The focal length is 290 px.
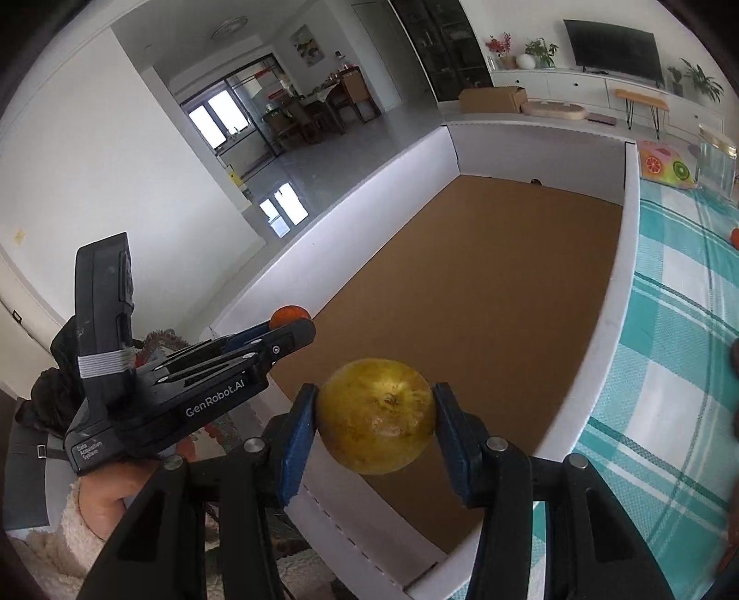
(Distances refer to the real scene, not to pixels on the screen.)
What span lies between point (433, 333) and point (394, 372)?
173 millimetres

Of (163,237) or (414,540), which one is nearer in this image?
(414,540)

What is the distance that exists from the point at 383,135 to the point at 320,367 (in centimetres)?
310.9

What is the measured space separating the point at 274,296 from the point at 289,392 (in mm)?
107

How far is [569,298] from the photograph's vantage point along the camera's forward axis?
224 mm

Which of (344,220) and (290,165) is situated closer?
(344,220)

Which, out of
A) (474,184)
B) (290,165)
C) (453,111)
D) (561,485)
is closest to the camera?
(561,485)

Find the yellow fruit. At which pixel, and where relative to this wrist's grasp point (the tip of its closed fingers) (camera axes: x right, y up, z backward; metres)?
(377, 417), offset (0.000, 0.004, 0.039)

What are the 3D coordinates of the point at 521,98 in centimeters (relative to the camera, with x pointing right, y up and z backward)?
(132.8, 197.8, -173.0)

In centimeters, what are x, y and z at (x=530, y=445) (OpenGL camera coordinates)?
(11.5, -9.4, -17.1)

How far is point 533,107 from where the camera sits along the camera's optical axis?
1.665 metres

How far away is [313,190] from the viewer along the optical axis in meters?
2.316

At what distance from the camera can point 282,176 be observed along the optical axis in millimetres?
3184

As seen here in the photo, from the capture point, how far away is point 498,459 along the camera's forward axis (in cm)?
6.6

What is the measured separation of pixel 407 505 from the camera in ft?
0.595

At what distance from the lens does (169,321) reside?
5.292 feet

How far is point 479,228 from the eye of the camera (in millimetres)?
329

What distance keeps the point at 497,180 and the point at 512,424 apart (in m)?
0.364
